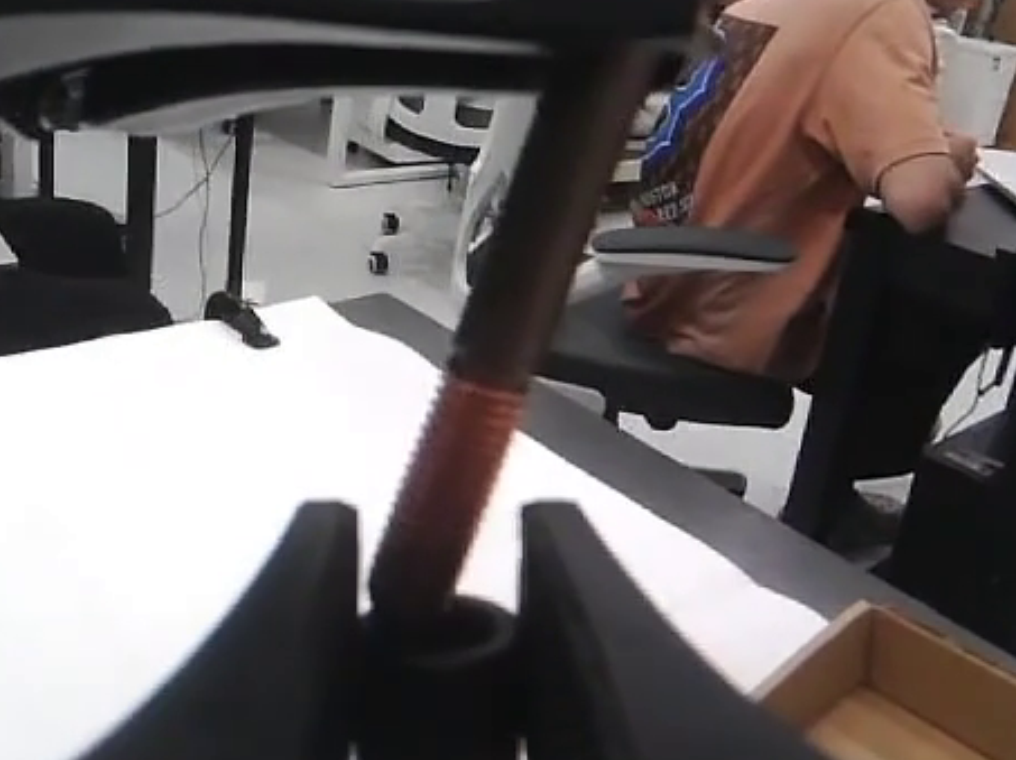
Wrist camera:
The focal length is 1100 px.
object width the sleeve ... 0.7 feet
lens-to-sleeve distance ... 4.5 feet
